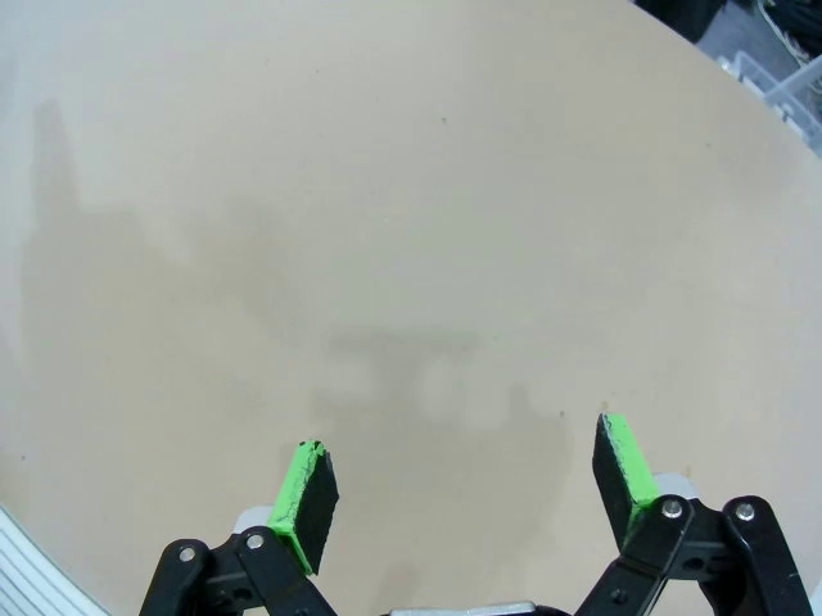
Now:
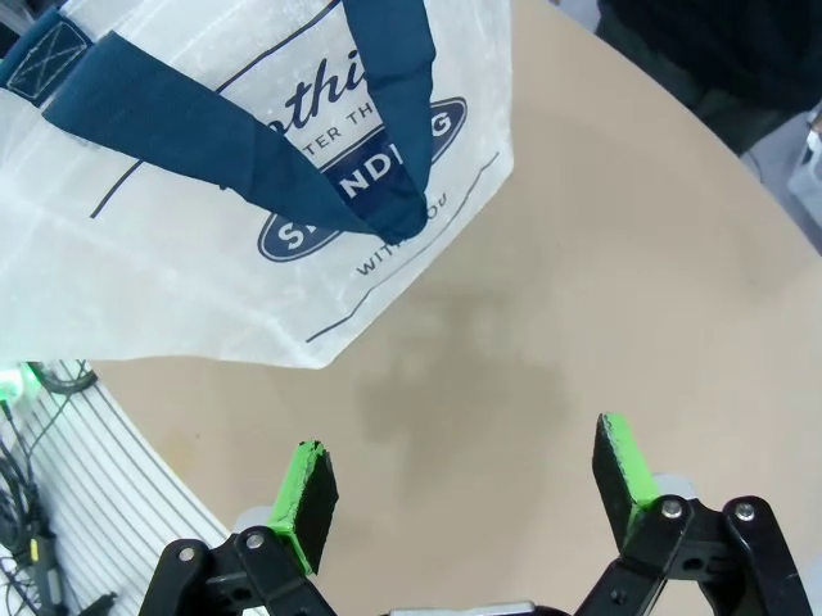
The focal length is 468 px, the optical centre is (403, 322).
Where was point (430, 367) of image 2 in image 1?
[288, 295]
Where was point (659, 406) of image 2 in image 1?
[628, 305]
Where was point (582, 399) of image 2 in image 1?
[516, 309]
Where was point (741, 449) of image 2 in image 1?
[748, 353]
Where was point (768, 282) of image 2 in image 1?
[725, 144]
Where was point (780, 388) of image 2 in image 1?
[773, 269]
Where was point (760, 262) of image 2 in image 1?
[709, 122]
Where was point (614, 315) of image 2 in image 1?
[538, 190]
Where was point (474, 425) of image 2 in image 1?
[363, 370]
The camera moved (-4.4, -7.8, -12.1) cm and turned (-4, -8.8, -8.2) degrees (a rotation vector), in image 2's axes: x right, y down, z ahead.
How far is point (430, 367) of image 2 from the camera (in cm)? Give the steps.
Match in image 1: (288, 295)
Lens distortion: small
Corrected for the turn = (288, 295) rotated by (4, 8.8, 8.2) degrees = (368, 252)
Parallax in y = 252 - 367 = -115 px
Pixels from centre = 252 - 322 = -70 px
Depth = (focal length * move down - pixels from centre * move ahead) / parallax = (468 * (-7.8) - (-70) * (-12.1)) / (-115) = (-3650.4 - 847) / (-115) = -4497.4 / (-115) = 39.1 cm
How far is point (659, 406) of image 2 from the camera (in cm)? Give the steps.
Match in image 1: (628, 305)
Lens distortion: too large to triangulate
Depth ≈ 36.3 cm
